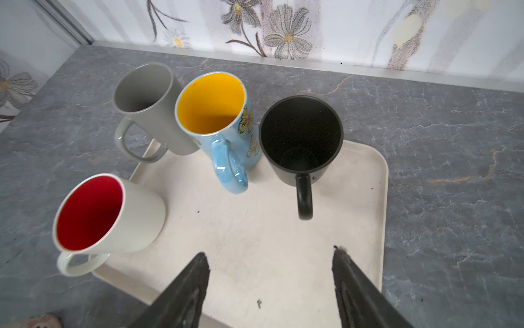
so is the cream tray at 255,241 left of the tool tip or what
Yes.

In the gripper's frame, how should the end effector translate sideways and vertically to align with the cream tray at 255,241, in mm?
left by 16 and down by 121

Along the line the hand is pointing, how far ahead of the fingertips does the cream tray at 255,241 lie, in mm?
115

